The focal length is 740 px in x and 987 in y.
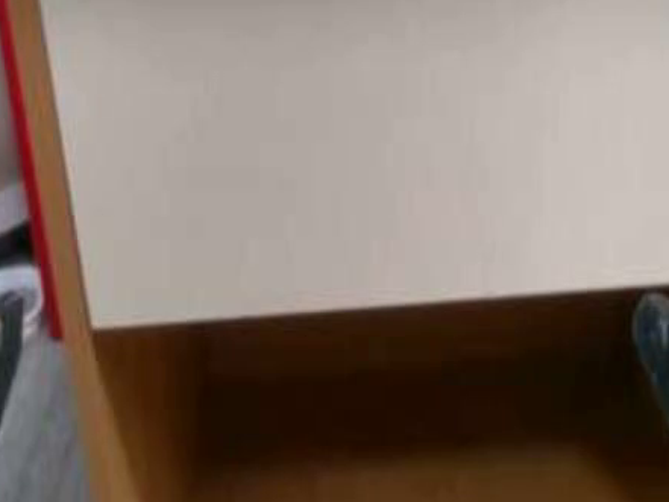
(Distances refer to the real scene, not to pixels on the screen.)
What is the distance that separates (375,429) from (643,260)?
327 mm

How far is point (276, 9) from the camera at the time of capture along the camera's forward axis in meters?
0.275

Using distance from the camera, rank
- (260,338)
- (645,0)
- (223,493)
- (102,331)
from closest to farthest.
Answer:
1. (645,0)
2. (102,331)
3. (223,493)
4. (260,338)

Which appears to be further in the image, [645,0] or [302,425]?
[302,425]

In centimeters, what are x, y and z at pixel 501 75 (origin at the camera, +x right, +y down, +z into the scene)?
(6.2, -4.9, 28.9)

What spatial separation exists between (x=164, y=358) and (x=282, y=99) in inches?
9.48

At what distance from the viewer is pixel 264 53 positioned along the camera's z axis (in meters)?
0.280

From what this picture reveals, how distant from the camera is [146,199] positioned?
11.71 inches

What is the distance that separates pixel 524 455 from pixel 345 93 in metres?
0.372

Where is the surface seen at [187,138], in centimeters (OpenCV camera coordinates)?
(-5.8, -3.3, 28.9)

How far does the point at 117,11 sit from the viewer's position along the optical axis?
0.888ft

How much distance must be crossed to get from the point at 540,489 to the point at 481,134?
32.7cm

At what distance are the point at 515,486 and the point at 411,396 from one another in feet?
0.373

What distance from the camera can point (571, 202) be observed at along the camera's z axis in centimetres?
30.8

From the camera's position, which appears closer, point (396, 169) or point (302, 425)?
point (396, 169)

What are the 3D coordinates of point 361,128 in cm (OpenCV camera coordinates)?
(1.0, -3.5, 29.2)

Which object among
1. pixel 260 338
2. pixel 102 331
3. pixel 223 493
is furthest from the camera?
pixel 260 338

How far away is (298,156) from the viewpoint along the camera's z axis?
0.967 feet

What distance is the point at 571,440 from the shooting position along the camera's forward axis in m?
0.601

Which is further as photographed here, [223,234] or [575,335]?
[575,335]

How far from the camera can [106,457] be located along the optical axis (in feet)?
1.124

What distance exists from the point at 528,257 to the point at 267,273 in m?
0.108

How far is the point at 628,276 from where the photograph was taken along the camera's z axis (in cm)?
32.1
